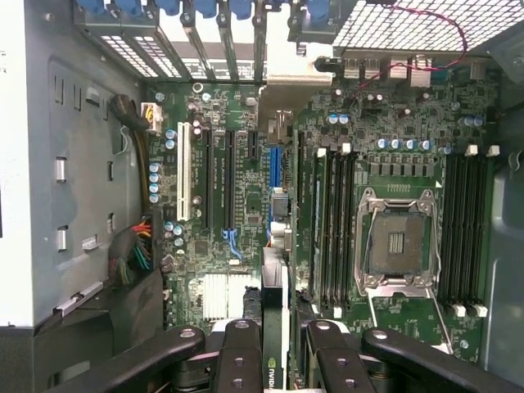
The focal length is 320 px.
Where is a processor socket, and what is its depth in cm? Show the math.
Location: (397, 241)
Edge pixels: (396, 291), (399, 199)
Span in the image = sqrt((399 - 396)^2 + (291 - 199)^2) = 92 px
Physical span: about 8.6 cm
Depth = focal length * physical span / span in the image = 320 * 8.6 / 92 = 29.9 cm
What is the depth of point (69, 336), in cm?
16.6
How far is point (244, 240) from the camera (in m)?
0.300
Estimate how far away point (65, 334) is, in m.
0.164
